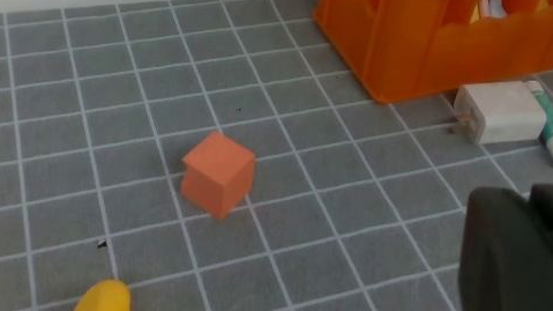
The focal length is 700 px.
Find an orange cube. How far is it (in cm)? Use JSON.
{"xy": [219, 173], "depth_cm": 46.7}
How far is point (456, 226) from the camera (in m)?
0.499
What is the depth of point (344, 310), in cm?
43.8
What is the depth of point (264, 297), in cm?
43.9
